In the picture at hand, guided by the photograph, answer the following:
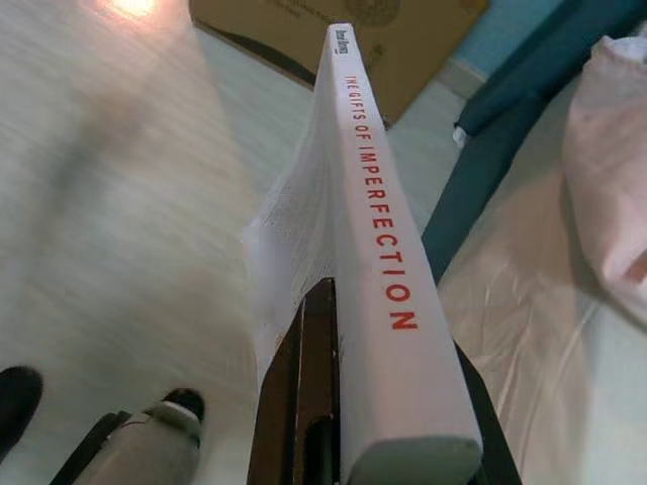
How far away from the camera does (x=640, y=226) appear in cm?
26.1

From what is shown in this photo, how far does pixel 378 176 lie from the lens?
0.329 ft

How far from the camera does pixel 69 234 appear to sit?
60.1cm

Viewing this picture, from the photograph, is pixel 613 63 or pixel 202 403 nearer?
pixel 613 63

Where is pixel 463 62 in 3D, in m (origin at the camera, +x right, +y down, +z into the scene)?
(0.276, -0.341, 0.800)

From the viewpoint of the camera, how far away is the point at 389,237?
83 mm

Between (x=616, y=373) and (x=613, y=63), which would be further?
(x=613, y=63)

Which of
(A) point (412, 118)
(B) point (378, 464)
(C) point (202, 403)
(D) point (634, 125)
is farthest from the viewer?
(A) point (412, 118)

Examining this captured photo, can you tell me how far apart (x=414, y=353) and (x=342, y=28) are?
0.561ft

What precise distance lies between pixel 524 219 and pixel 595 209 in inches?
4.93

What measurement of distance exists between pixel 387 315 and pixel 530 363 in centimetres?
30.7

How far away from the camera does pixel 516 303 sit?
372mm

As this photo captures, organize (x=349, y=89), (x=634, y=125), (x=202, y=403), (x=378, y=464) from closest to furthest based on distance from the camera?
(x=378, y=464)
(x=349, y=89)
(x=634, y=125)
(x=202, y=403)

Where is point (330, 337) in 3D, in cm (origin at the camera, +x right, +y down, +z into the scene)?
(0.1, 1.9, 7.6)

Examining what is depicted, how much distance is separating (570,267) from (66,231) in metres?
0.640

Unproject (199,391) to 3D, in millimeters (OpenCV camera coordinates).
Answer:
(-171, 217, 571)

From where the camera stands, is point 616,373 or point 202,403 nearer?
point 616,373

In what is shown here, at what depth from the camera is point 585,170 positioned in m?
0.346

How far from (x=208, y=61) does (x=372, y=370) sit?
2.549ft

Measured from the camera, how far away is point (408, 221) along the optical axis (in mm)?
87

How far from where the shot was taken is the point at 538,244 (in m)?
0.394

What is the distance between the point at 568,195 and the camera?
39.1 cm

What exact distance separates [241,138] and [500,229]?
0.452m
